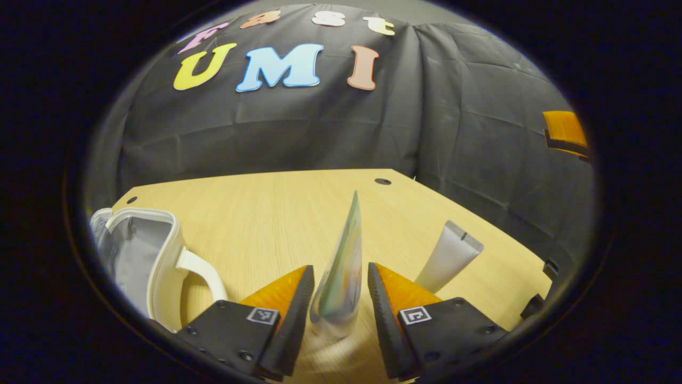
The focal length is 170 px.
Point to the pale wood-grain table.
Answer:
(266, 213)

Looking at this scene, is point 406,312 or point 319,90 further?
point 319,90

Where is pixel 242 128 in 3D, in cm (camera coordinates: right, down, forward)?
(-47.7, -36.7, 66.0)

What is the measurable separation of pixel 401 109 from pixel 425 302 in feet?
3.401

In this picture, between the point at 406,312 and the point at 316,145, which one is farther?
the point at 316,145

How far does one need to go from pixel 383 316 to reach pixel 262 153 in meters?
0.859

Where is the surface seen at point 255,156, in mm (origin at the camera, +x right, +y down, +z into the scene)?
(-425, -225, 747)

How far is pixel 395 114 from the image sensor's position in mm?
844

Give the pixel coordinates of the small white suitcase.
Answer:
[136,255]

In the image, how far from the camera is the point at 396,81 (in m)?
0.727

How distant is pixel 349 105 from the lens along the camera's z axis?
768 mm

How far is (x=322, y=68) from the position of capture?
2.047 ft

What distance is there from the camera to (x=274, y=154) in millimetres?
782

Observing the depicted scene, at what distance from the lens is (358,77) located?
68.8 centimetres

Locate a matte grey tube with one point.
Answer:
(448,255)

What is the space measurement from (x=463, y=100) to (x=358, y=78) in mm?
559

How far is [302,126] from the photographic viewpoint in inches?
29.86

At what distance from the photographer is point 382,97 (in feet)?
2.538

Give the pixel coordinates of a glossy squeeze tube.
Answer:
[341,277]

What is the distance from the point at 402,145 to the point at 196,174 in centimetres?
119.3
